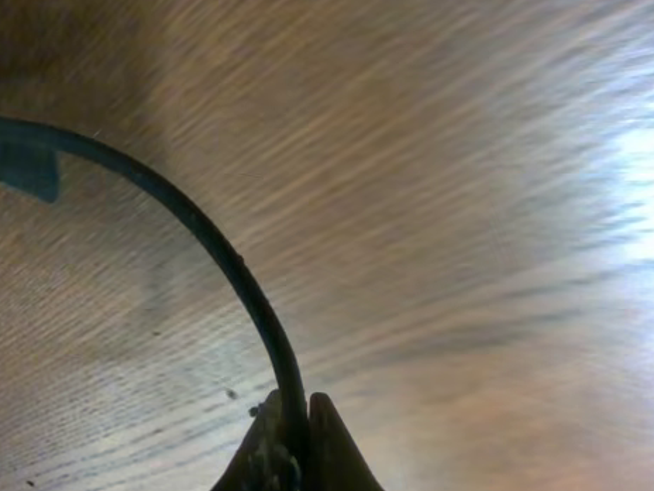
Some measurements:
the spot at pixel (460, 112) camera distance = 9 centimeters.
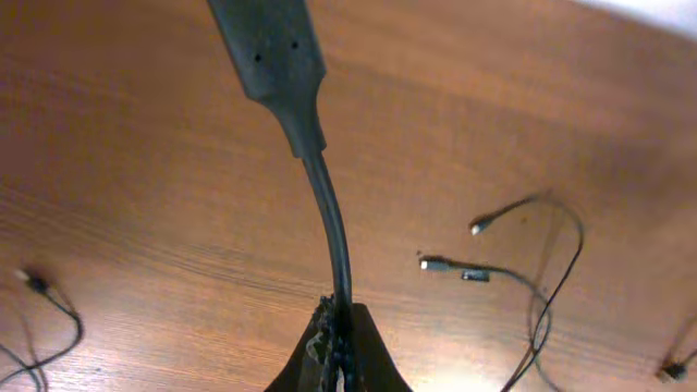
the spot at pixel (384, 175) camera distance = 40 centimeters.
